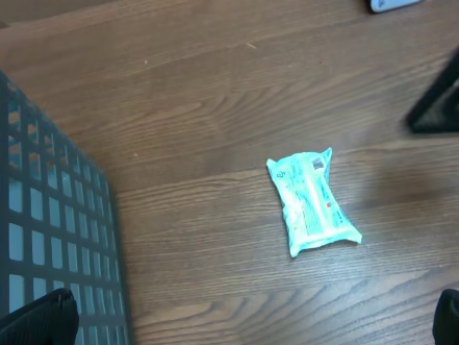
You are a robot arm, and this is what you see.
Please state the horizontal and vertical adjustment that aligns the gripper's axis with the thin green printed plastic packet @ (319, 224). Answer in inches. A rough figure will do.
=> right: 3 in and down: 5 in
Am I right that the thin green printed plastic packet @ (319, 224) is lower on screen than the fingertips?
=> no
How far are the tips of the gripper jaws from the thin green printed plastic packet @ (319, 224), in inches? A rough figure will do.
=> about 12 in
